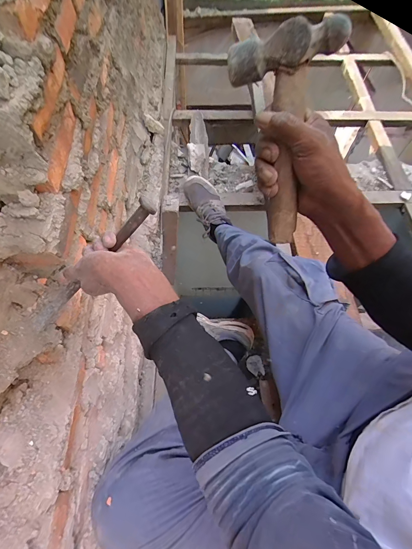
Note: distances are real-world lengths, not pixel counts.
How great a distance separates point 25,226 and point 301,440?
0.54 meters

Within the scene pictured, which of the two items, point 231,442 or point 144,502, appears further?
point 144,502

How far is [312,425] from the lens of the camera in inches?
17.92

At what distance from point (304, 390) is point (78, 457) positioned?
1.337 feet

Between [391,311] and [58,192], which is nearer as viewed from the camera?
[391,311]

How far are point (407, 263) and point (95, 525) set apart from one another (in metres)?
0.57

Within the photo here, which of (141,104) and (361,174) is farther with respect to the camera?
(361,174)

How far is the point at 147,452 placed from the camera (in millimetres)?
489

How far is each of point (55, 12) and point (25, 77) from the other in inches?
6.60

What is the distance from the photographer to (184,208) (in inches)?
42.96

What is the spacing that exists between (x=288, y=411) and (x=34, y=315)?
1.473 ft

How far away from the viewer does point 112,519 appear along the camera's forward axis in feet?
1.36

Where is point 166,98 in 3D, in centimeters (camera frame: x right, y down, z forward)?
(-17.5, -77.0, 123.8)

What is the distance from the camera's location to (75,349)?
1.656ft

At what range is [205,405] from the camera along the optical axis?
11.03 inches

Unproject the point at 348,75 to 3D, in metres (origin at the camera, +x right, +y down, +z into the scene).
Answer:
(0.690, -0.960, 1.367)

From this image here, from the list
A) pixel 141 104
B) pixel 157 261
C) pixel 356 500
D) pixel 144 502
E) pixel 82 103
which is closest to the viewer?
pixel 356 500

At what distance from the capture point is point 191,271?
6.453ft

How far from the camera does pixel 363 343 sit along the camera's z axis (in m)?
0.51

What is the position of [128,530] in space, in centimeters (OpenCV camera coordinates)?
(-11.1, 36.6, 40.5)

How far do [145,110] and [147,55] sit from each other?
0.27 m

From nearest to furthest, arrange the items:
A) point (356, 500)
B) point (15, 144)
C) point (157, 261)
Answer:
point (356, 500), point (15, 144), point (157, 261)

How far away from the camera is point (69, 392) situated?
480mm
